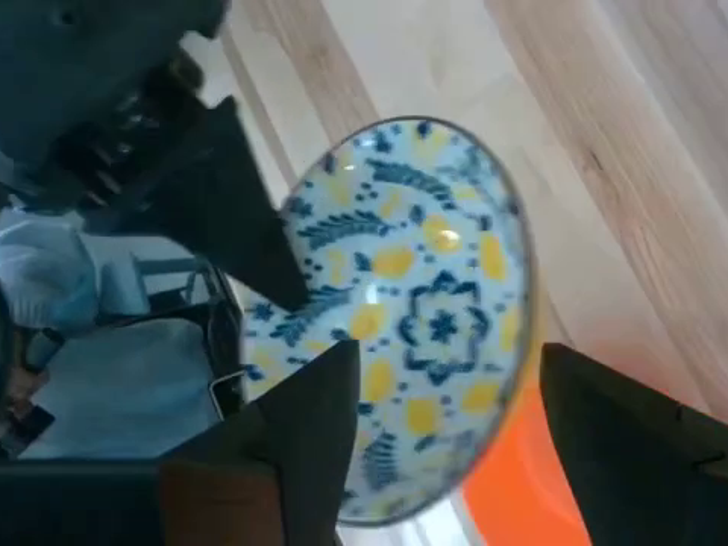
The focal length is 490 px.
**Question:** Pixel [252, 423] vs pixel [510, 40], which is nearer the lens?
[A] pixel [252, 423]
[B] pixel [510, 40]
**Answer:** A

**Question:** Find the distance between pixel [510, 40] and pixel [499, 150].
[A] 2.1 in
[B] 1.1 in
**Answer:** A

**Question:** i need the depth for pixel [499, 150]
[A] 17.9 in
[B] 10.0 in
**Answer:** B

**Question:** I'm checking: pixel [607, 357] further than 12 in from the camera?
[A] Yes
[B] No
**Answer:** B

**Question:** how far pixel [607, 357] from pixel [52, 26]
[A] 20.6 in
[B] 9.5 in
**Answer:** B

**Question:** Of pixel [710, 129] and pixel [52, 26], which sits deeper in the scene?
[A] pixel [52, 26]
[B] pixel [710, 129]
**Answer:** B

